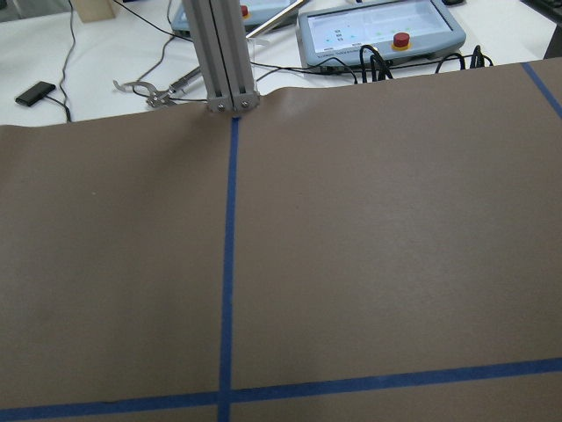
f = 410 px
Tell me how far into the scene the surface at (273, 138) sits, measured from the camera. Roughly is fine. Write numbers in words.
Fifty-two centimetres

Compared with the surface at (360, 396), is the surface at (350, 209) closer to the camera? (Y/N)
N

For this image, determine the depth of the surface at (176, 286). Roughly is fine. Write numbers in words.
Forty centimetres

In this photo, does the surface at (56, 69) lie less than 70 centimetres from the point the shot was taken from? (Y/N)
N

From where the camera sits, does the surface at (233, 277) lie nearer than the surface at (226, 68)? (Y/N)
Y

Say how far the surface at (273, 138) is from the surface at (360, 396). Roughly is fine. Write numbers in words.
Thirty-two centimetres

